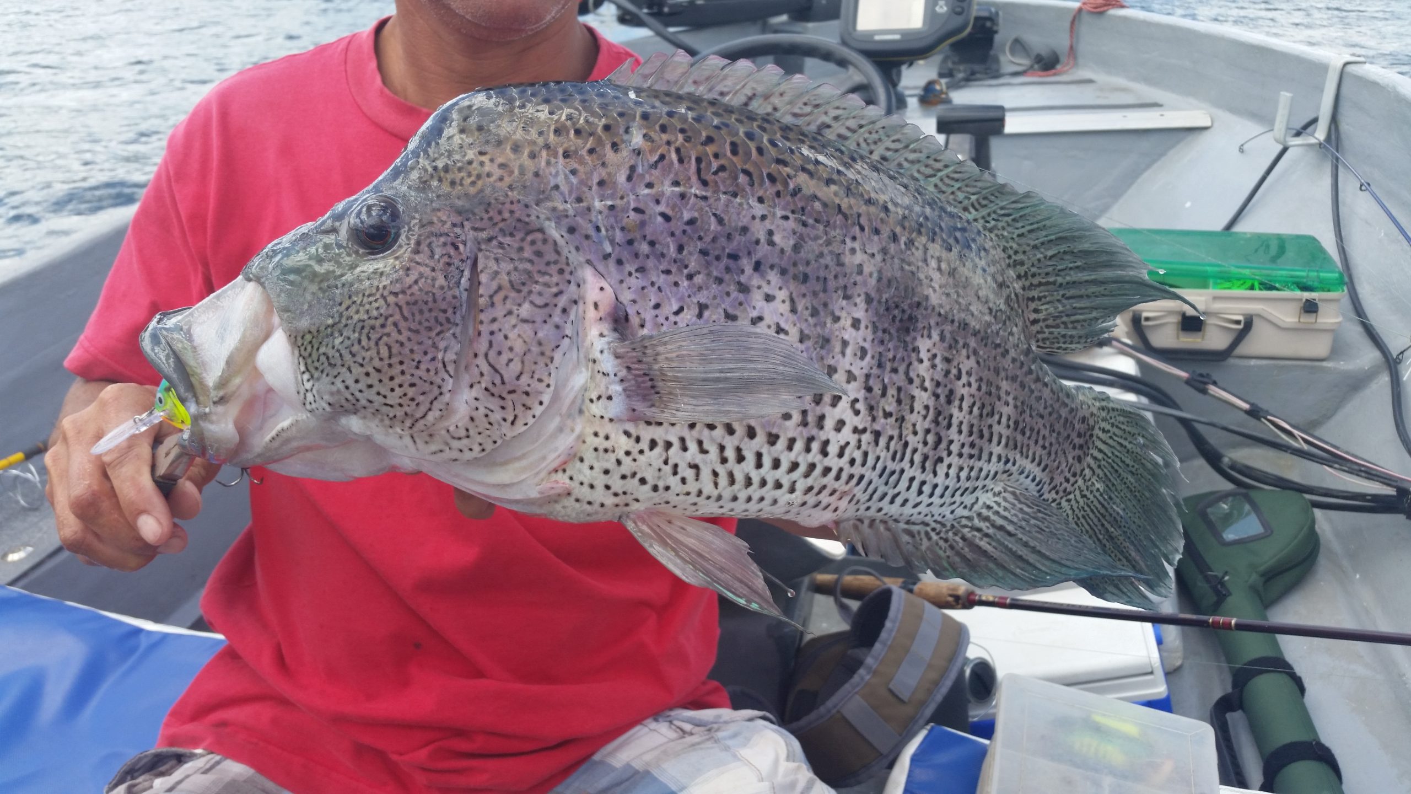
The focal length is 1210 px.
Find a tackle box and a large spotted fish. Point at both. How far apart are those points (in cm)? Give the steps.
Tackle box: pixel (1236, 294), depth: about 137.0 cm
Large spotted fish: pixel (700, 337), depth: about 63.5 cm
Offset in the image plane: about 61.1 cm
Depth offset = 137.0 - 63.5 = 73.5 cm
Straight-line distance = sqrt(offset in the image plane^2 + depth offset^2) = sqrt(61.1^2 + 73.5^2) = 95.6 cm
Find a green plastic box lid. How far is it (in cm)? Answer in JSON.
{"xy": [1235, 260], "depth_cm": 138.7}
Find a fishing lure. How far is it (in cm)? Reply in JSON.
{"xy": [149, 418], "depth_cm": 69.4}
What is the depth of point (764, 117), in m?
0.69
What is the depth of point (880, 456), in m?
0.68
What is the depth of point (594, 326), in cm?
63.9
